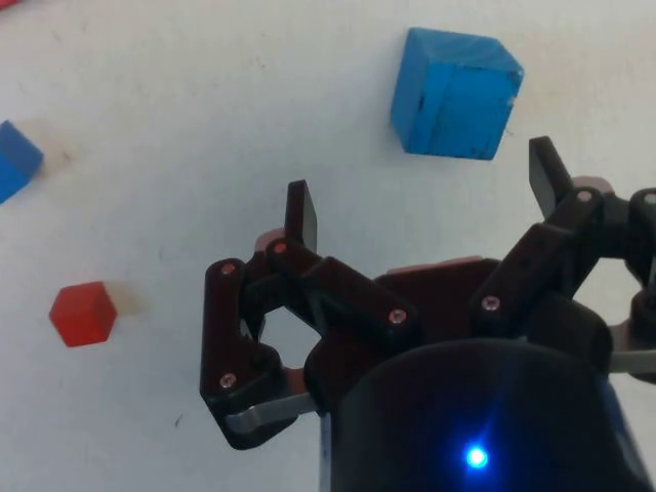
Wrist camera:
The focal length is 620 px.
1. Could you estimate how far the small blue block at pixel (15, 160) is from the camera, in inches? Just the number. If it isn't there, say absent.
13.1
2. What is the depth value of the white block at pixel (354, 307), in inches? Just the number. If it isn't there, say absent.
absent
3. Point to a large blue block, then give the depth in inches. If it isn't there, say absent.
(453, 94), 11.8 inches
